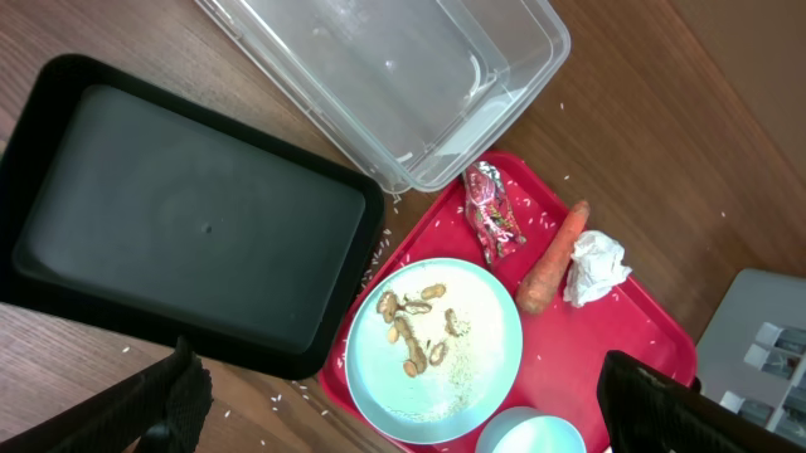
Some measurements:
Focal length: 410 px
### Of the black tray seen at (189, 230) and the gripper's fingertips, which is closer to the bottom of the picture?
The gripper's fingertips are nearer the bottom of the picture than the black tray seen at (189, 230).

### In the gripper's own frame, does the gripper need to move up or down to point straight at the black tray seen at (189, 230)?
In the gripper's frame, the vertical direction toward the black tray seen at (189, 230) is down.

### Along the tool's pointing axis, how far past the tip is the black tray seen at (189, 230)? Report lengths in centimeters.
Along the tool axis, the black tray seen at (189, 230) sits beyond the tool tip by 24.1 centimeters.

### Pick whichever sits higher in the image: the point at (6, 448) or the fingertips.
In the image, the fingertips appear higher than the point at (6, 448).

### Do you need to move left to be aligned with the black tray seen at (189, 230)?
yes

